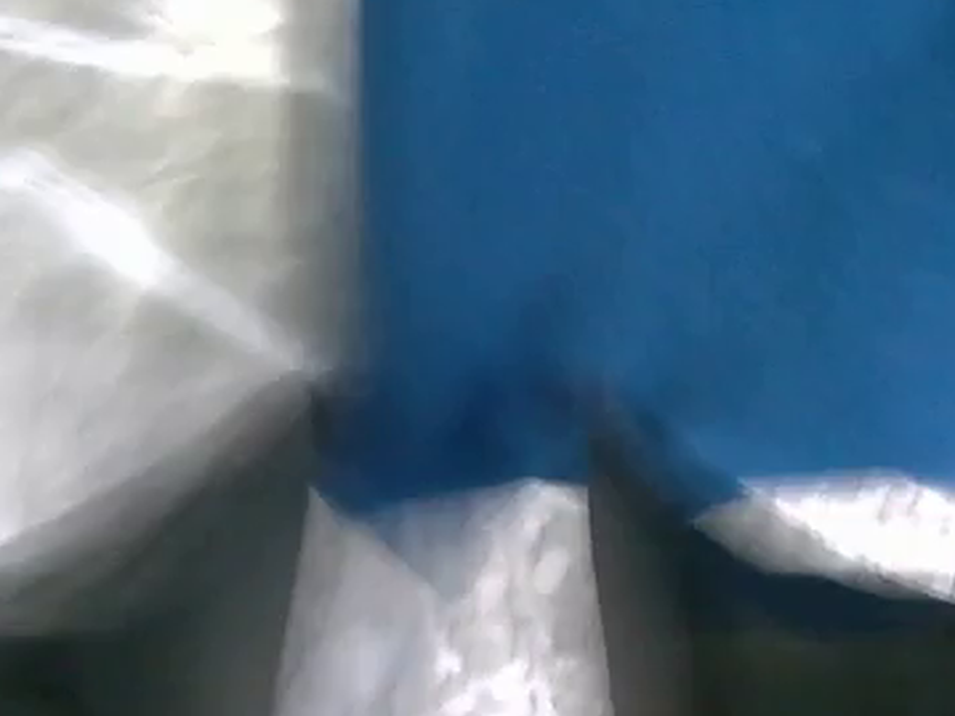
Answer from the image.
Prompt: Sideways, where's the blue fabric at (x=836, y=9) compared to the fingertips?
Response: 5.8 centimeters right or so.

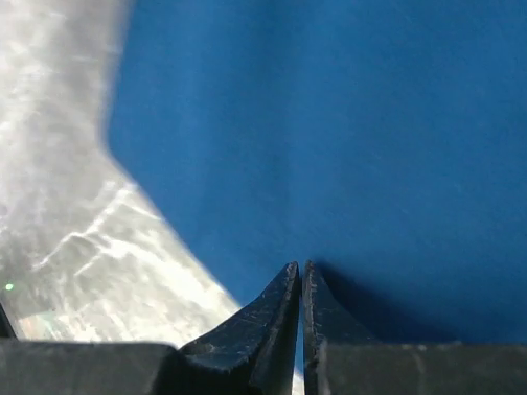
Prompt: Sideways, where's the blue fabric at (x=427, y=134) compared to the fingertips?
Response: 4.1 centimeters right or so.

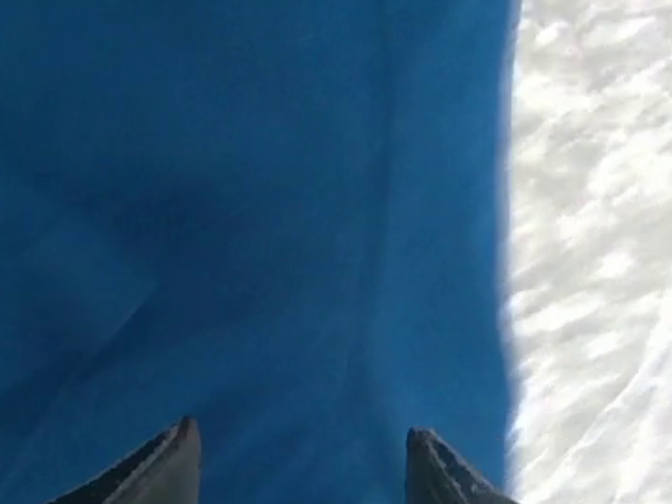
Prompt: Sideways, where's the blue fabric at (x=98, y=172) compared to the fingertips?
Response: 4.6 centimeters left or so.

